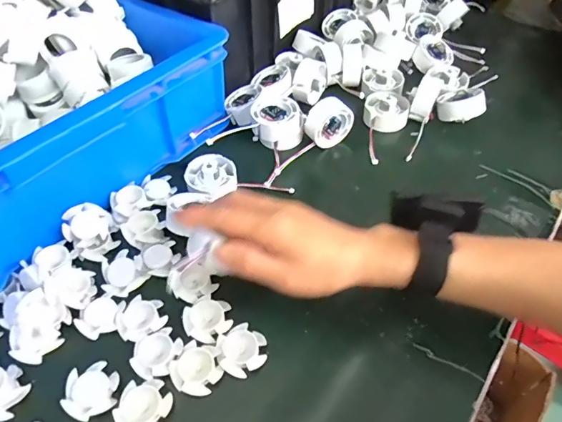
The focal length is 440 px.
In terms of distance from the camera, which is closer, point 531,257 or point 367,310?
point 531,257

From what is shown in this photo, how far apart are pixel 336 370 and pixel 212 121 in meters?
0.32

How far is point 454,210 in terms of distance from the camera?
13.31 inches

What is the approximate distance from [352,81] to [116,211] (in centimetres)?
33.9

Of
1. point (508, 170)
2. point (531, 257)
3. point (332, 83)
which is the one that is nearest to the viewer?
point (531, 257)

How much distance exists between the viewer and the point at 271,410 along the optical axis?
13.37 inches

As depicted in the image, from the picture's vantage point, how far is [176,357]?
0.35 m

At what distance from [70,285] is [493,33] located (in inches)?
27.82

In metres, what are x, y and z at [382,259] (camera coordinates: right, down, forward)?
(0.074, 0.036, 0.319)

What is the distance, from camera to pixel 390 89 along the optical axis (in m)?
0.57

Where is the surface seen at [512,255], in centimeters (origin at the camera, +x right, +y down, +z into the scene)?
(16.6, 3.2, 31.4)

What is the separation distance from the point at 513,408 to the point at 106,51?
1.02 m

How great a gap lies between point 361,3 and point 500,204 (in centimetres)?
42.7

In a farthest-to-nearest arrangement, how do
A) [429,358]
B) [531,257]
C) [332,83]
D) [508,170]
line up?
[332,83], [508,170], [429,358], [531,257]

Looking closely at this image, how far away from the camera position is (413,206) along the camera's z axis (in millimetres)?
343

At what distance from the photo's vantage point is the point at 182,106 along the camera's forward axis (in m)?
0.48

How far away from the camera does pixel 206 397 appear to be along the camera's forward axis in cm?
34.2

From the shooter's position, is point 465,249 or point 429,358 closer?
point 465,249

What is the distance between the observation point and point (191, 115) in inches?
19.50

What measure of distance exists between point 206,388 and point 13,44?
1.310 feet

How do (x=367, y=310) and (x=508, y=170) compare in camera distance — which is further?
(x=508, y=170)

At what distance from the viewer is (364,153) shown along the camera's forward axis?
52.5 cm

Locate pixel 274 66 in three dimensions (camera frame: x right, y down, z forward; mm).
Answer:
(-9, -189, 576)
